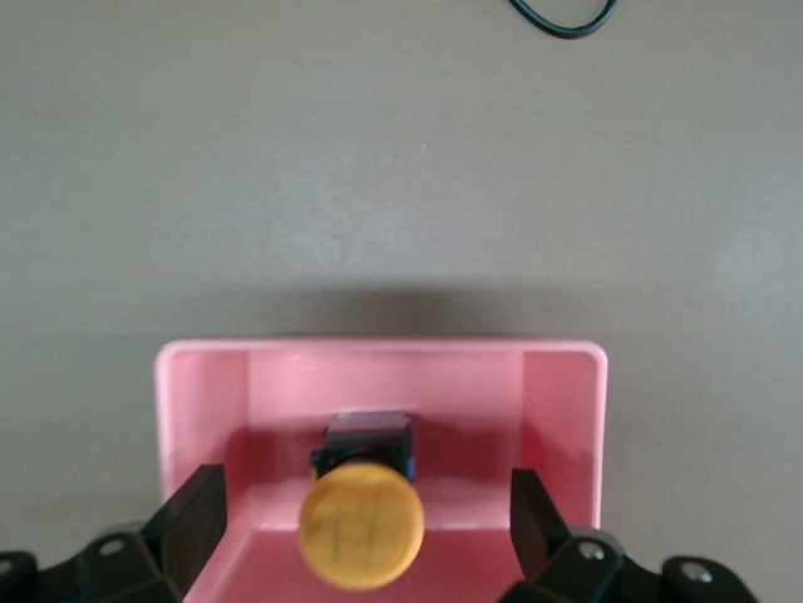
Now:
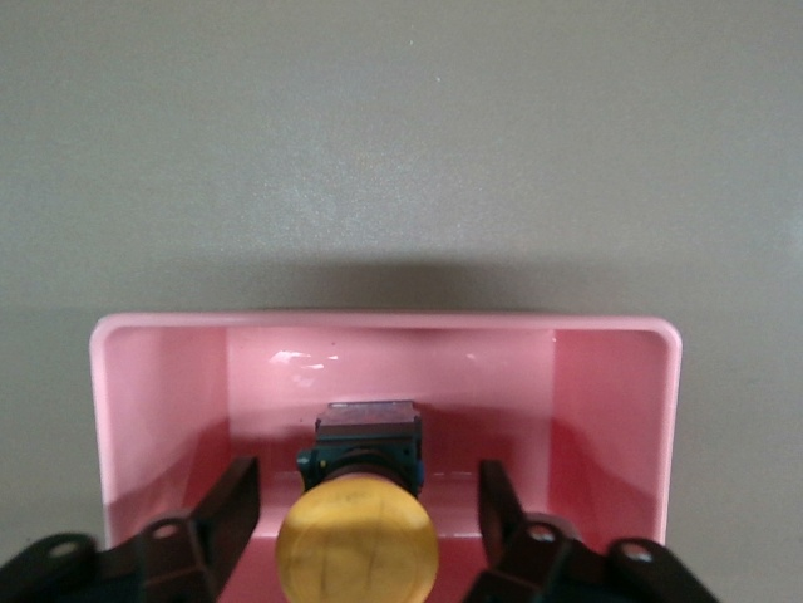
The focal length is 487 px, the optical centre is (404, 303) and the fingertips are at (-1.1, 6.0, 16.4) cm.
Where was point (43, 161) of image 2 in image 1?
[97, 213]
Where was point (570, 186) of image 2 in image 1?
[533, 231]
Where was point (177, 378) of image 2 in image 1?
[214, 391]
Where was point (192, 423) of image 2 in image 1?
[224, 428]
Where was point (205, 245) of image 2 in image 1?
[231, 281]
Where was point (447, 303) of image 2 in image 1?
[433, 329]
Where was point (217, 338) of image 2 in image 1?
[243, 359]
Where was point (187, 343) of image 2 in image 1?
[222, 363]
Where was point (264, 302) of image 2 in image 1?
[280, 328]
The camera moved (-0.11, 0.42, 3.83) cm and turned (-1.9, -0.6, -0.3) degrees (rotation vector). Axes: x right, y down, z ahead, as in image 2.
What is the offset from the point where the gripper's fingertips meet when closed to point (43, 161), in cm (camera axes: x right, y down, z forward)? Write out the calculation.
Same point in image 1: (97, 213)
Lens distortion: small
Without the rotation = (97, 213) rotated by (1.9, 0.6, 0.3) degrees = (103, 195)
Disparity in x = 103 - 43 = 60 px
Pixels from centre = 103 - 404 = -301 px
Depth = (focal length * move right - pixels from centre * move ahead) / disparity = (487 * (-0.11) - (-301) * 3.83) / 60 = (-53.57 - (-1152.83)) / 60 = 1099.26 / 60 = 18.3 cm
Right of the camera ~ -13.8 cm
Down from the camera ~ -5.4 cm
From the fingertips = (right, down, depth) - fingertips = (-13.8, -5.4, 18.3) - (-1.1, 6.0, 16.4) = (-12.7, -11.4, 1.9) cm
If I closed now, would that point be between the fingertips? no
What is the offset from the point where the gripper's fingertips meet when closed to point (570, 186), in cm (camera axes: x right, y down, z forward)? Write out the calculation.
Same point in image 1: (533, 231)
Lens distortion: small
Without the rotation = (533, 231) rotated by (1.9, 0.6, 0.3) degrees = (540, 215)
Disparity in x = 540 - 570 = -30 px
Pixels from centre = 540 - 404 = 136 px
Depth = (focal length * move right - pixels from centre * move ahead) / disparity = (487 * (-0.11) - 136 * 3.83) / (-30) = (-53.57 - 520.88) / (-30) = -574.45 / (-30) = 19.1 cm
Right of the camera = (x - centre x) * depth / focal length = (570 - 404) * 19.1 / 487 = 6.5 cm
Down from the camera = (y - centre y) * depth / focal length = (186 - 303) * 19.1 / 487 = -4.6 cm
From the fingertips = (right, down, depth) - fingertips = (6.5, -4.6, 19.1) - (-1.1, 6.0, 16.4) = (7.6, -10.6, 2.7) cm
If I closed now, would that point be between the fingertips? no
